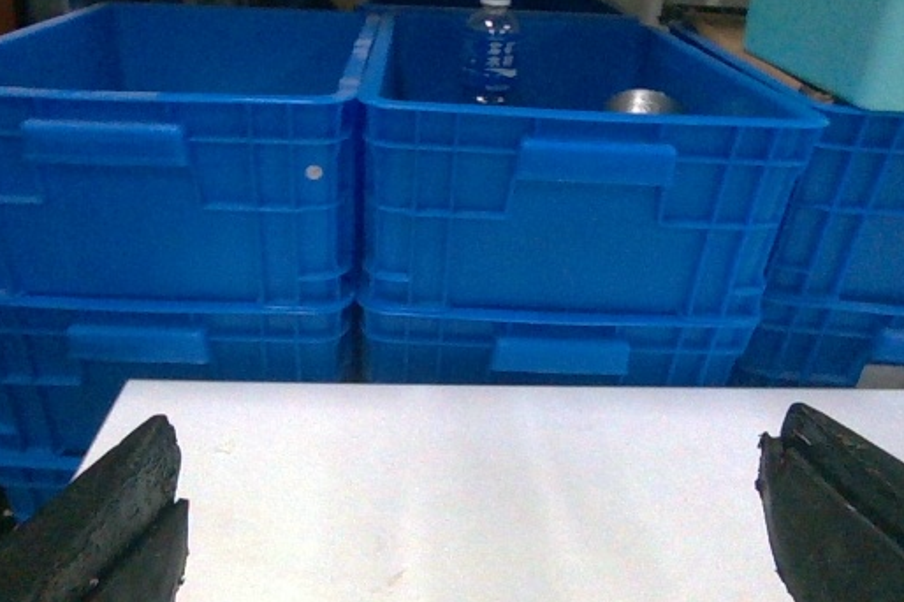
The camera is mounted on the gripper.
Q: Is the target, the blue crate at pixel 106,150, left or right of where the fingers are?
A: left
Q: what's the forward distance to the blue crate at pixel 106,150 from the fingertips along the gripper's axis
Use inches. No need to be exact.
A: approximately 14 in
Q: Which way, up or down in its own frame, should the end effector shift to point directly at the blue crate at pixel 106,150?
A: down
